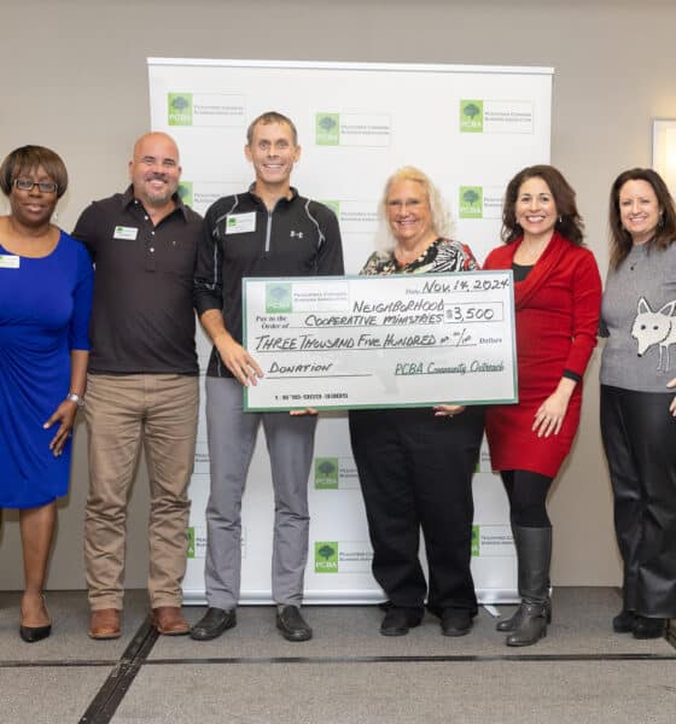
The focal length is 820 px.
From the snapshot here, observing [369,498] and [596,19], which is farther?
[596,19]

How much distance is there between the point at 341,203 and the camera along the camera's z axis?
3293mm

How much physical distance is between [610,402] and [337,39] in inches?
78.7

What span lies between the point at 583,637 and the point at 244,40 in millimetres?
2836

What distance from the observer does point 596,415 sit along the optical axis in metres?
3.80

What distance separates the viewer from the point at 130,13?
11.9 ft

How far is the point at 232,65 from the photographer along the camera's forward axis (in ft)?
10.5

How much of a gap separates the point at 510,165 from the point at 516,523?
4.68ft

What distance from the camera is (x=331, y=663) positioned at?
2688mm

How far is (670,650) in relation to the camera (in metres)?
2.79

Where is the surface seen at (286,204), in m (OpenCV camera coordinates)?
(-0.18, -0.56, 2.89)

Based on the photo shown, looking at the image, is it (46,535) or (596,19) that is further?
(596,19)

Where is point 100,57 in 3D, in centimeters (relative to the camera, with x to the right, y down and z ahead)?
(-105, -135, 362)

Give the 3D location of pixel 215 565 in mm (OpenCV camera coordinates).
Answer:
(-440, 731, 2941)

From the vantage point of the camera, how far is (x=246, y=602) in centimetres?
331

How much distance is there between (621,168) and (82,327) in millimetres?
2467

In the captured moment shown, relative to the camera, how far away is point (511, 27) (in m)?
3.68

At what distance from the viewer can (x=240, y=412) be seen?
9.52ft

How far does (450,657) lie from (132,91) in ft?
8.82

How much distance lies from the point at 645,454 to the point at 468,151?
4.48 ft
